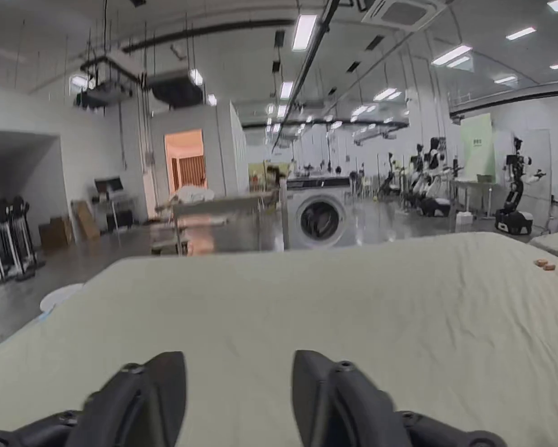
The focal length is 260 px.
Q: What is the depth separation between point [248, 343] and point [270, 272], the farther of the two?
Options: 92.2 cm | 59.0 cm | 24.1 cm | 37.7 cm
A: 37.7 cm
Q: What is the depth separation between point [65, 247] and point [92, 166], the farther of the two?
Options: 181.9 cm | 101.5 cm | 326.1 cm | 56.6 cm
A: 101.5 cm
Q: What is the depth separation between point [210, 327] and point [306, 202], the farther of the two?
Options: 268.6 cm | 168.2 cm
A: 168.2 cm
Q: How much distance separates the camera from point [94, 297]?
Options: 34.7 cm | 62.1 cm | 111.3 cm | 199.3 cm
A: 62.1 cm
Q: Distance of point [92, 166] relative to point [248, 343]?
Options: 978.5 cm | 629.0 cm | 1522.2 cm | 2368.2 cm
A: 629.0 cm
